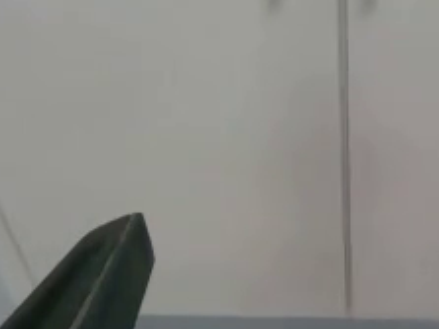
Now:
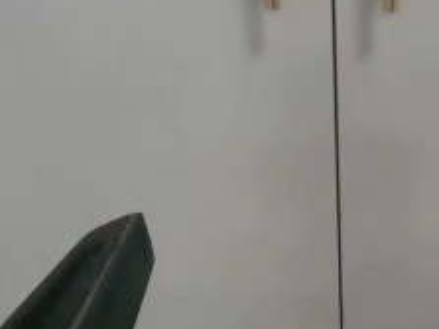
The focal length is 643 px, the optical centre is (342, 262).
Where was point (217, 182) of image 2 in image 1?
[238, 129]
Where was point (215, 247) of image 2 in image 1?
[235, 192]
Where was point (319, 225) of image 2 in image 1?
[328, 169]
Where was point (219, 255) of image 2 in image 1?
[238, 199]
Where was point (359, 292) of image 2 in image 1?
[363, 234]
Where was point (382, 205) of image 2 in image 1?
[384, 150]
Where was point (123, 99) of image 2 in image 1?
[157, 53]
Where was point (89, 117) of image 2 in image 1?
[127, 69]
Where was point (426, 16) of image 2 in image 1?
out of view
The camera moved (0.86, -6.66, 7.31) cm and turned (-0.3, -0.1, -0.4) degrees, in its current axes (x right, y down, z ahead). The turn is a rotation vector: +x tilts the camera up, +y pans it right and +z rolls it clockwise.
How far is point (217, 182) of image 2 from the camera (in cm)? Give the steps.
Match in image 1: (238, 129)
Lens distortion: small
Without the rotation = (238, 129) rotated by (0.3, 0.1, 0.4) degrees = (240, 125)
Shift in y = 125 − 182 = -57 px
Pixels from centre = 125 − 262 = -137 px
Depth = (focal length × move down − pixels from centre × move ahead) ÷ shift = (643 × (-6.66) − (-137) × 7.31) ÷ (-57) = (-4282.38 − (-1001.47)) ÷ (-57) = -3280.91 ÷ (-57) = 57.6 cm
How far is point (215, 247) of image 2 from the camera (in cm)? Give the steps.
Match in image 1: (235, 192)
Lens distortion: small
Without the rotation = (235, 192) rotated by (0.3, 0.1, 0.4) degrees = (237, 188)
Shift in y = 188 − 247 = -59 px
Pixels from centre = 188 − 262 = -74 px
Depth = (focal length × move down − pixels from centre × move ahead) ÷ shift = (643 × (-6.66) − (-74) × 7.31) ÷ (-59) = (-4282.38 − (-540.94)) ÷ (-59) = -3741.44 ÷ (-59) = 63.4 cm
